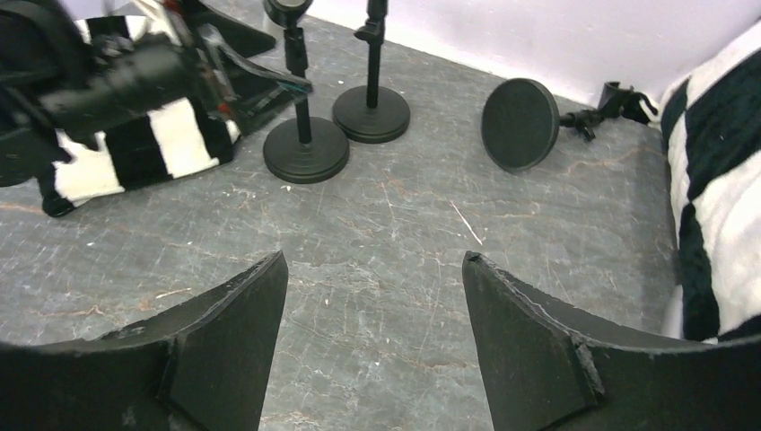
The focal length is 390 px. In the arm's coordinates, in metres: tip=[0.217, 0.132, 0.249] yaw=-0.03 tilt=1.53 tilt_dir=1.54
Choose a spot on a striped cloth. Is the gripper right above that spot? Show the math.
Striped cloth: at (167, 145)
Going straight down, the gripper lands at: (363, 397)
Offset right in the picture ≈ -0.247 m
Offset up in the picture ≈ 0.272 m
Picture right, in the arm's axes = (cos(yaw), sin(yaw)) = (cos(-0.03), sin(-0.03)) = (1.000, -0.030)
Picture up, in the arm's axes = (-sin(yaw), cos(yaw)) = (0.030, 1.000)
Move = offset right × picture right + offset up × picture up = -0.247 × (1.000, -0.030) + 0.272 × (0.030, 1.000) = (-0.239, 0.279) m
New position = tip + move = (0.217, 0.132) + (-0.239, 0.279) = (-0.022, 0.411) m
Length of the move = √((-0.239)² + 0.279²) = 0.367 m
Lined up (within 0.02 m)? 0.367 ≥ 0.02, so no
